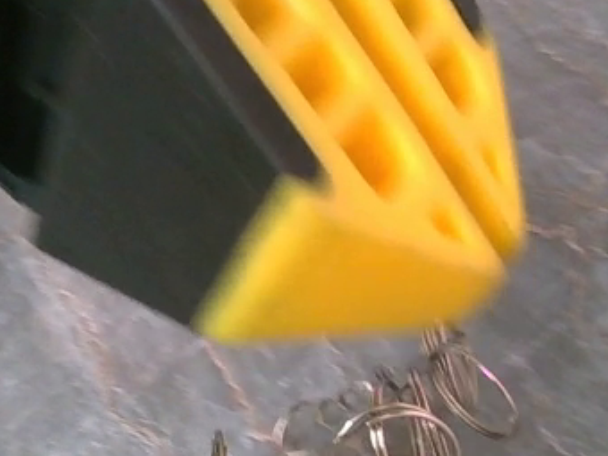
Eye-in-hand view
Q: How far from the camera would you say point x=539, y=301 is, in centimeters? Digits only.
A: 24.1
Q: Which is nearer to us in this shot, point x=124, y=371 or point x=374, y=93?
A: point x=374, y=93
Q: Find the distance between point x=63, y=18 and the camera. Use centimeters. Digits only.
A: 8.4
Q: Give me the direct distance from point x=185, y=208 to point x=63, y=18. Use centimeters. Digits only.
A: 2.8
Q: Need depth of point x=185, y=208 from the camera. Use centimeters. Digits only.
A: 8.4
